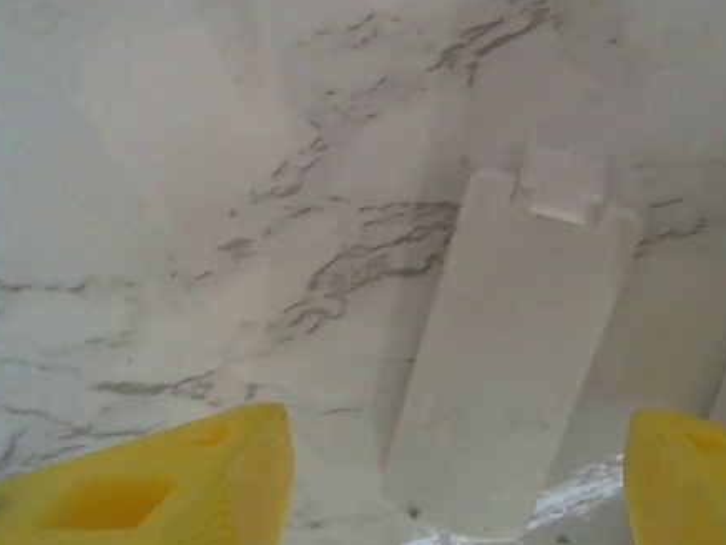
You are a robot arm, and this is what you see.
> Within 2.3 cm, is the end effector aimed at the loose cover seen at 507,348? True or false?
True
